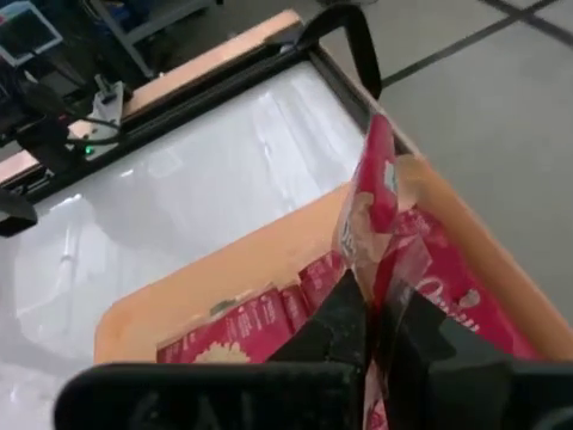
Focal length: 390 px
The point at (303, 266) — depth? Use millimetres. I'd estimate 290 millimetres.
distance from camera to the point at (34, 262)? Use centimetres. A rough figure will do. That's 47 centimetres.
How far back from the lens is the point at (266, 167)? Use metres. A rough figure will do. The depth is 0.41 metres.
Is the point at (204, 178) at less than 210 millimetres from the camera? no
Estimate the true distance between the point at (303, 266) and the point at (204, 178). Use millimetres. About 200 millimetres apart.
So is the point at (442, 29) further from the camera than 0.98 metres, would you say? yes
